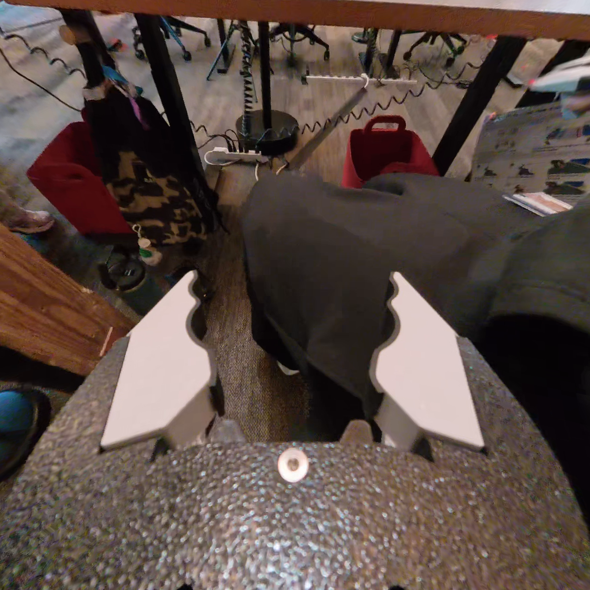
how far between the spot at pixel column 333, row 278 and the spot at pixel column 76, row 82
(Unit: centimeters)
Somewhere around 279.3 cm.
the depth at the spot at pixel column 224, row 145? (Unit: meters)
Looks like 1.483 m.
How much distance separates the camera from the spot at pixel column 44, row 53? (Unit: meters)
About 2.065 m from the camera.
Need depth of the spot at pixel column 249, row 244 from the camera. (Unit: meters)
0.266 m.
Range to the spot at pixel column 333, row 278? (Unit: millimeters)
Roughly 212 mm.
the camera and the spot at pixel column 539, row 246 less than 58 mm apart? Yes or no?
no
